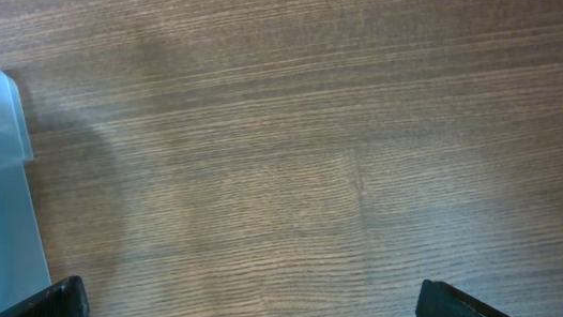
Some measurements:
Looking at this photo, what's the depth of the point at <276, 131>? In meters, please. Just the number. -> 0.246
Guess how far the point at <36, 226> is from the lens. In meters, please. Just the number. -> 0.229
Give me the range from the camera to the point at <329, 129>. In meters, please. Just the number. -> 0.248
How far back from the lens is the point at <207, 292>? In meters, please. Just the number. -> 0.227
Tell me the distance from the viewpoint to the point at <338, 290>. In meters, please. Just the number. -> 0.231
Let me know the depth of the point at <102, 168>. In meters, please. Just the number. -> 0.237
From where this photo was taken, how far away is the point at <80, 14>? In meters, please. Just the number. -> 0.254
